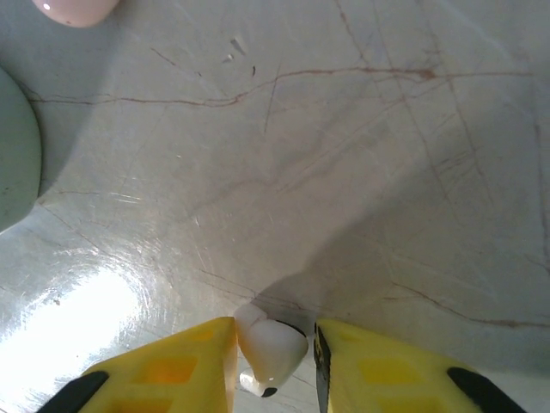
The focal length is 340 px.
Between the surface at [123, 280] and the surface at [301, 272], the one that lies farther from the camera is the surface at [123, 280].
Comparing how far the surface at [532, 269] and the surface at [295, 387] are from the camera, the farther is the surface at [295, 387].
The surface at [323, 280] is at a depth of 3.3 inches.
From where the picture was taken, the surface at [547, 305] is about 2.6 inches away.
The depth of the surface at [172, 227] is 3.7 inches.
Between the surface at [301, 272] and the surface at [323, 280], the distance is 0.2 inches.
